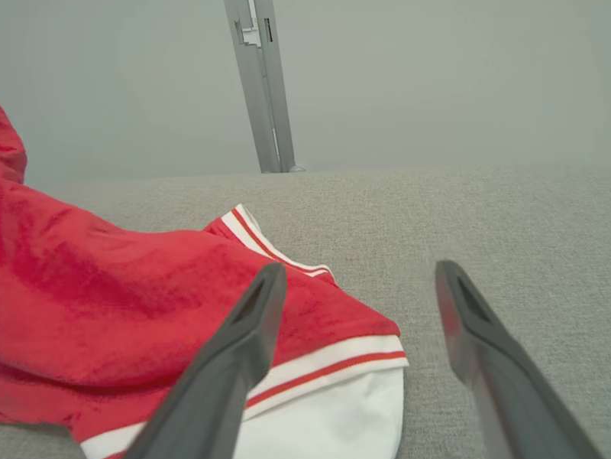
Between the point at 47,34 and the point at 198,294, the object deeper in the scene is the point at 47,34.
Between the point at 543,30 and the point at 605,301, the object deeper in the scene is the point at 543,30.
The camera's distance to the point at 93,362 comes out to 18.5 cm.
Relative to the camera, the point at 291,427 sits at a depth of 16.8 cm.
In the real scene, the point at 198,294 and the point at 47,34 are separated by 72.3 cm, point to point.
In camera coordinates, the point at 60,396 has a depth of 18.6 cm.
